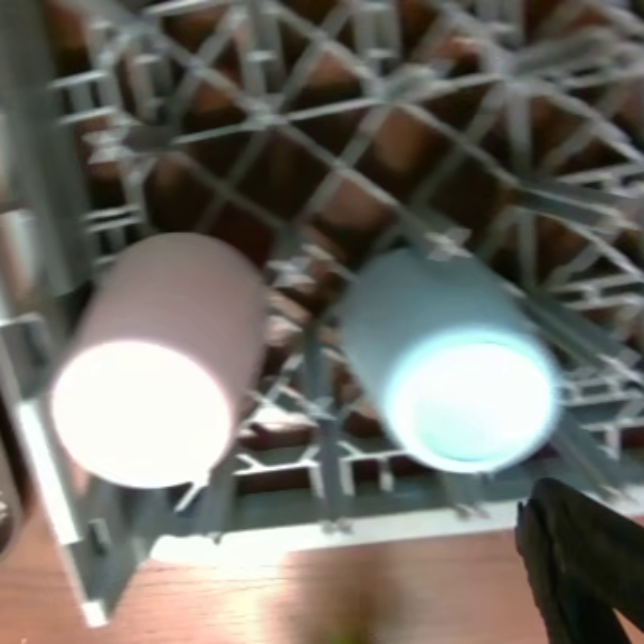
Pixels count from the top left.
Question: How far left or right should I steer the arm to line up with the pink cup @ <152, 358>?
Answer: 1.0 in left

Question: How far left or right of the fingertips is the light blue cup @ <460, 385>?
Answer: 2.8 in right

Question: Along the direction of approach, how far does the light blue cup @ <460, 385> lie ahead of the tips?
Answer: 3.5 in

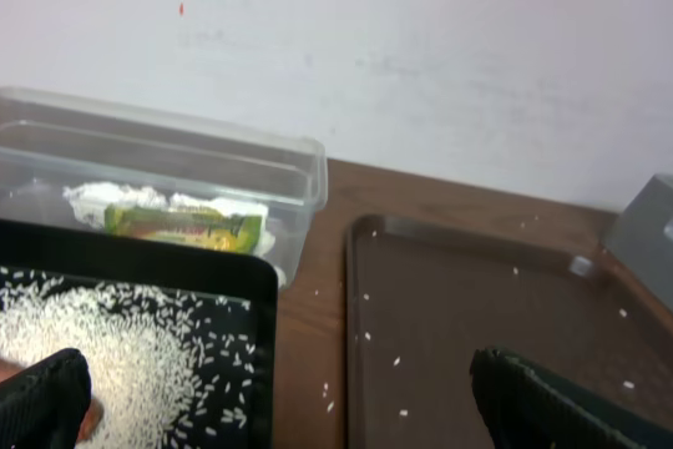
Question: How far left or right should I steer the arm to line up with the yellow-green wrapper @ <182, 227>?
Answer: 2.9 in left

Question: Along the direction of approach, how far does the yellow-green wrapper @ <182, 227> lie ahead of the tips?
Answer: 8.2 in

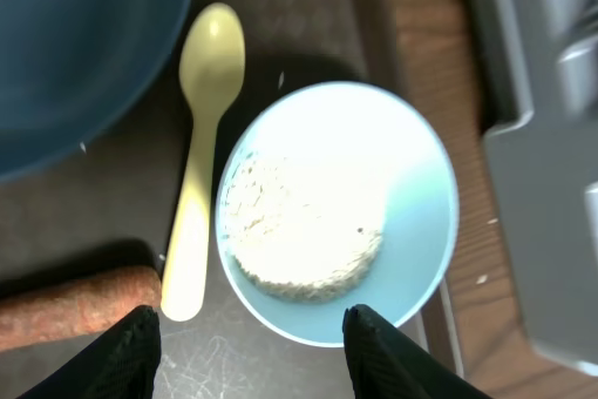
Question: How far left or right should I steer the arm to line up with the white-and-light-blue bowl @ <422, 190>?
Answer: 3.5 in right

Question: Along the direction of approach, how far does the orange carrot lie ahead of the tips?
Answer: 2.1 in

